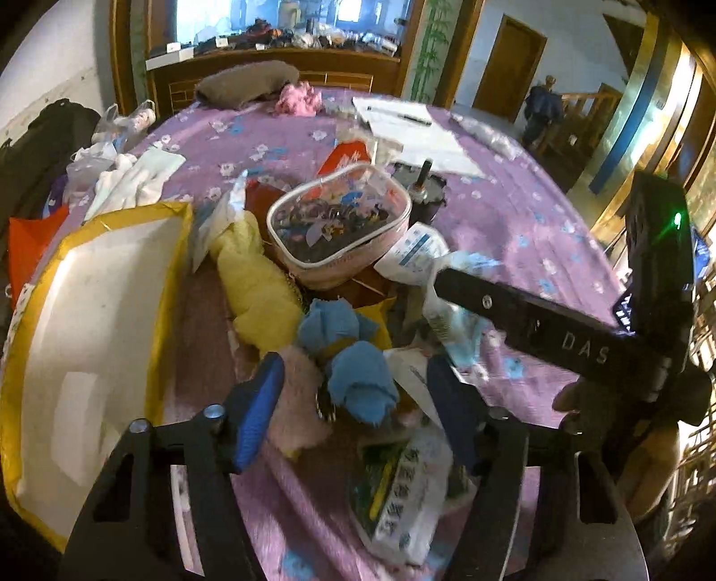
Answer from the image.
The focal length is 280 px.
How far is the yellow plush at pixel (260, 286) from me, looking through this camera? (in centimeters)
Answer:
17.1
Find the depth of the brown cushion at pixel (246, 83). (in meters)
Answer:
0.427
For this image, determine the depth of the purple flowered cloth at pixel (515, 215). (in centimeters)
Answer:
35.4
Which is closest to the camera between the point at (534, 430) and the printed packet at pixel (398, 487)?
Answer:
point at (534, 430)
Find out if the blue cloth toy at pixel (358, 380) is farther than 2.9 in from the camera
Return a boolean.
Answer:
True
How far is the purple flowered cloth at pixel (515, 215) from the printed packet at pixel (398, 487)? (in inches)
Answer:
15.4
